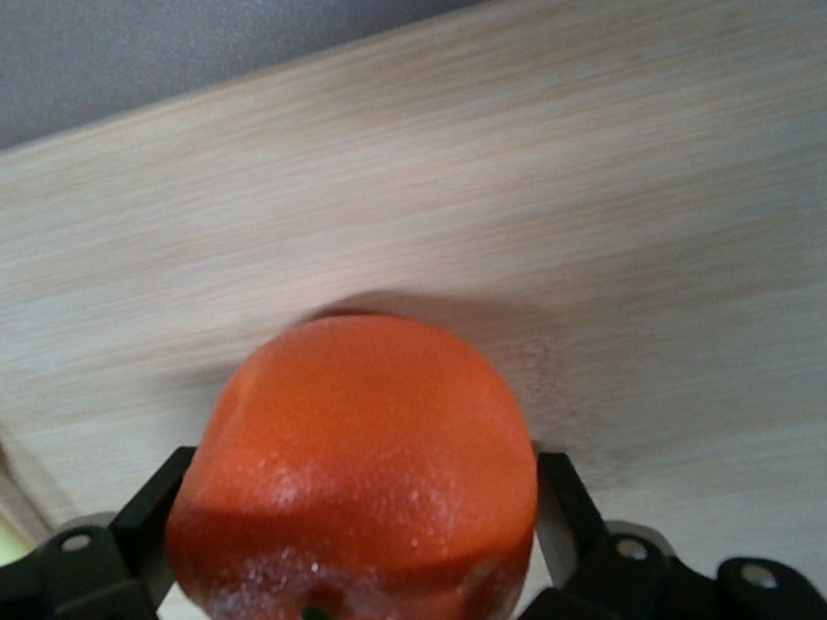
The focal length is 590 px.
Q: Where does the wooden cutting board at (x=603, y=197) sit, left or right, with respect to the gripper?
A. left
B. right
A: B
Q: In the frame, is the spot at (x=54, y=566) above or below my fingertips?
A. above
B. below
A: B
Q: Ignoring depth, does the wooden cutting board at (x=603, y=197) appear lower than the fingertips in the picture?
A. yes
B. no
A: B
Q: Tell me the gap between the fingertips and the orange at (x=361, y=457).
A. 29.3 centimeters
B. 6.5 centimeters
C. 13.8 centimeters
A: B
